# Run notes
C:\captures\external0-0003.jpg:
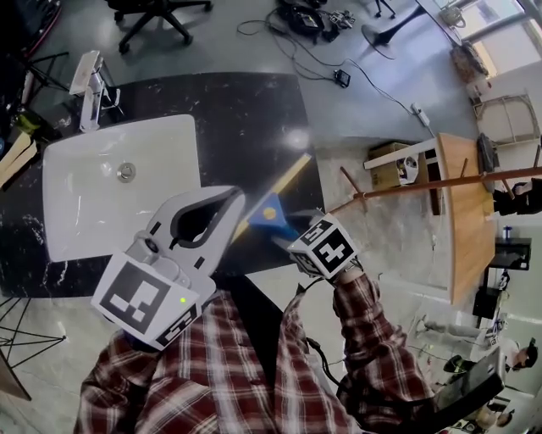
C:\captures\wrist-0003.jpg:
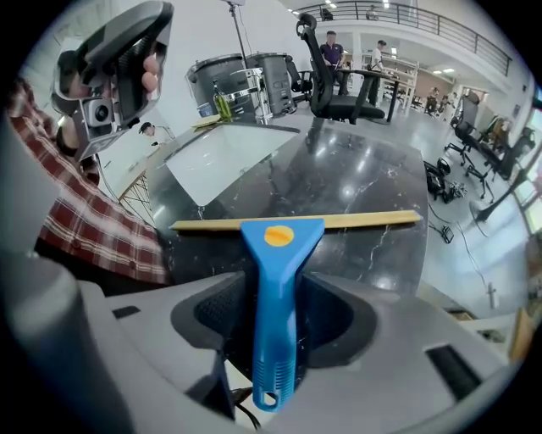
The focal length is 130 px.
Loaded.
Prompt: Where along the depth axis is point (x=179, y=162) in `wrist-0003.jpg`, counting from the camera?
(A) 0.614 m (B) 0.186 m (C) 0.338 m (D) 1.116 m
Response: (C)

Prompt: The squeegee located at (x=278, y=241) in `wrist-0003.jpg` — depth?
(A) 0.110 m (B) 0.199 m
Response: (A)

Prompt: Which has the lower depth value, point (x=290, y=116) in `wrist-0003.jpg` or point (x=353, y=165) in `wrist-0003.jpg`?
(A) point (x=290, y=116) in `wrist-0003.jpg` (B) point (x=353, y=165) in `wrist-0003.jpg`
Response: (B)

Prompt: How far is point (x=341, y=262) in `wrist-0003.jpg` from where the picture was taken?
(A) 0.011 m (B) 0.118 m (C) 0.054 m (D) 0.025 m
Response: (B)

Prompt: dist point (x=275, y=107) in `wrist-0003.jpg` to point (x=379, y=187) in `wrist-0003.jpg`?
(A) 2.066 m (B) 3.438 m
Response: (A)

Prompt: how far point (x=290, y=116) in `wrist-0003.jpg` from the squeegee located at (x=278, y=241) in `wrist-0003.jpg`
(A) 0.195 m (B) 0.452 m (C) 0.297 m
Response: (B)

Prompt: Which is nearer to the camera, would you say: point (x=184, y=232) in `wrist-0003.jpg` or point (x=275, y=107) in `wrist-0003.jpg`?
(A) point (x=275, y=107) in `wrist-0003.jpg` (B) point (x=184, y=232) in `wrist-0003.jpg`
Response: (B)

